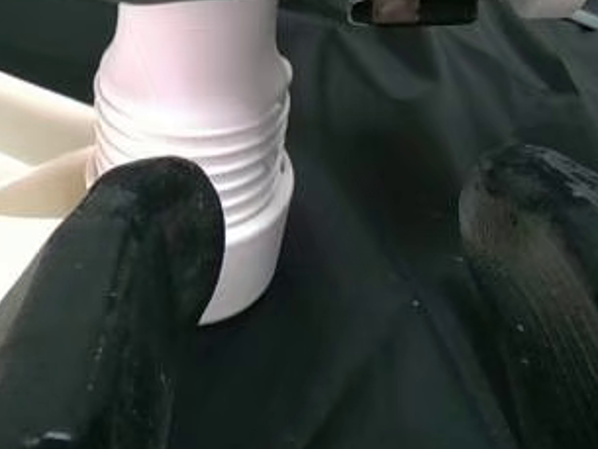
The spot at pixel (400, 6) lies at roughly 6.2 in from the camera.
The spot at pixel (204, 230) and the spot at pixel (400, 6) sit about 3.2 in from each other.
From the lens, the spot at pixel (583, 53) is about 13.6 in away.
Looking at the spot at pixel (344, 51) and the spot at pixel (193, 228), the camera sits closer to the spot at pixel (193, 228).
